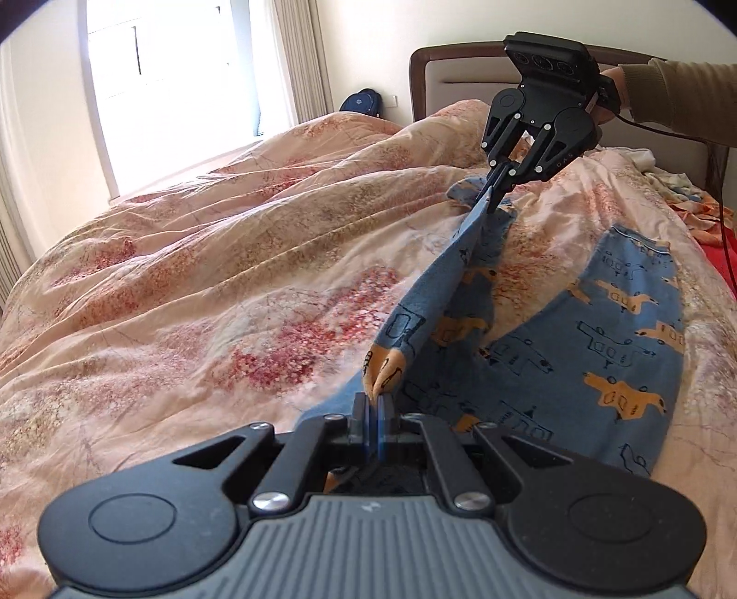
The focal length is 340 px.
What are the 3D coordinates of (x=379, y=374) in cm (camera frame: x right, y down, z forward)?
(0.3, 2.6, 16.5)

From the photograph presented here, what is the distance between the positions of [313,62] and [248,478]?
2999 millimetres

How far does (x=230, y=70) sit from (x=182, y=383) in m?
3.323

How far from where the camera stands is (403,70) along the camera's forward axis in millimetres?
1840

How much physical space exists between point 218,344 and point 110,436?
167mm

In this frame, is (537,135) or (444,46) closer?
(537,135)

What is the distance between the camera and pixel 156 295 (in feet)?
1.521

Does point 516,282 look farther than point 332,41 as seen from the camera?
No

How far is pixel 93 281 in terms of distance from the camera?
0.503 metres

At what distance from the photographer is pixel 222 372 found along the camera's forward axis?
1.086 feet

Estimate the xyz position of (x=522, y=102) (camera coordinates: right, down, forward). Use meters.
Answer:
(0.154, -0.225, 0.275)

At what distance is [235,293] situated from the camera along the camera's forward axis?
45.0 cm

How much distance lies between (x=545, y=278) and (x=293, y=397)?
32.7cm

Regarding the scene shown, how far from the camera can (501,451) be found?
0.248ft

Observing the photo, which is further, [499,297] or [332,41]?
[332,41]

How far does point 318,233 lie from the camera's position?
1.824 ft

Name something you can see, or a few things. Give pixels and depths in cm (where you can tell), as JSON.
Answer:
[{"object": "black cable", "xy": [722, 194]}, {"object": "brown headboard", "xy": [456, 78], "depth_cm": 150.9}, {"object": "blue backpack", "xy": [364, 98], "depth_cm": 208.4}, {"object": "bright window", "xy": [184, 83]}, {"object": "peach floral duvet", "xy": [207, 286], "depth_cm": 47.9}]

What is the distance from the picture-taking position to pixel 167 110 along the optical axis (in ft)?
6.944
